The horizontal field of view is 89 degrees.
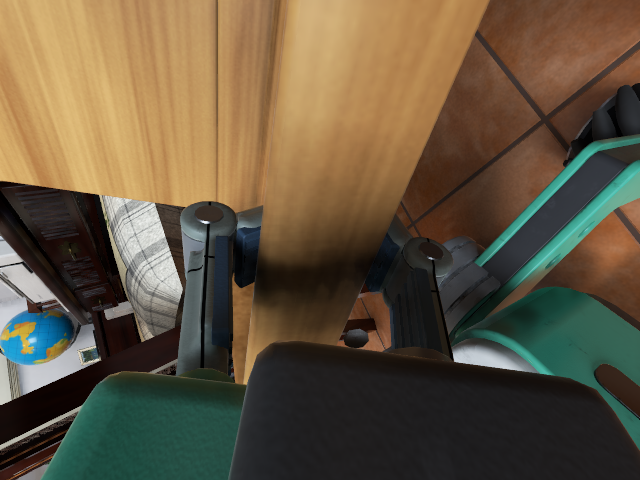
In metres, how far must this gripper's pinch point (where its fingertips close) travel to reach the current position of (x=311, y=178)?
0.051

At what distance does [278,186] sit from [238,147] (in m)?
0.192

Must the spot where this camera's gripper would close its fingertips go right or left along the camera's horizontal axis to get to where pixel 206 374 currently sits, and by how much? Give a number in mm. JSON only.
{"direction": "left", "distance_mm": 23}

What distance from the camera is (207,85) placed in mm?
222

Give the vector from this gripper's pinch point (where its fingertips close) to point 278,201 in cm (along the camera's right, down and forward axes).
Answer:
(-1.3, 0.4, -4.9)

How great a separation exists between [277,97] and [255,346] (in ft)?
0.291

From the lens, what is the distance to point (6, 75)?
0.214 meters

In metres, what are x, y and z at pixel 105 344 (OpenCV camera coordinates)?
(-1.057, 0.515, 1.595)

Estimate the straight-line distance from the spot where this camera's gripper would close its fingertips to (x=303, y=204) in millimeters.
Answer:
47

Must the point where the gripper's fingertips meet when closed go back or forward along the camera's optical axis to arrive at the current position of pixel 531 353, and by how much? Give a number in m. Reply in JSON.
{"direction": "forward", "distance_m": 0.054}

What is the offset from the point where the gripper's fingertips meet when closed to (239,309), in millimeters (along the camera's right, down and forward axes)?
(-57, 59, 88)

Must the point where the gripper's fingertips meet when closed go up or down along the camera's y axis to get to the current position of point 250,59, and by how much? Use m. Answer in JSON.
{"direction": "up", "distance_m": 0.105}

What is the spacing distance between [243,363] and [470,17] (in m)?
0.185

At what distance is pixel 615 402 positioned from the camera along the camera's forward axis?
0.545 ft

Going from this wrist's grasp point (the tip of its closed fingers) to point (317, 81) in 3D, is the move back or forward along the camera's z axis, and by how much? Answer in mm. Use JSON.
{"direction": "back", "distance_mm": 65}

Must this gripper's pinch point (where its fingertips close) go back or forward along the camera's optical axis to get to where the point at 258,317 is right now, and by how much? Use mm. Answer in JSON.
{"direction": "back", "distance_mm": 19}

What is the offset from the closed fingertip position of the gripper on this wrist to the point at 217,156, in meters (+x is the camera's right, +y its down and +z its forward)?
(-0.083, -0.052, 0.126)

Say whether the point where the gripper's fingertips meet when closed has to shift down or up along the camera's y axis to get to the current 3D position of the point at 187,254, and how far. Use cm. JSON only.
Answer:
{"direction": "down", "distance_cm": 1.7}

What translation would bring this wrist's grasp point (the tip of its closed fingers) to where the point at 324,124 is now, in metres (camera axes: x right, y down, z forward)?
(-0.002, -0.011, -0.059)

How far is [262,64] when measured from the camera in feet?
0.708
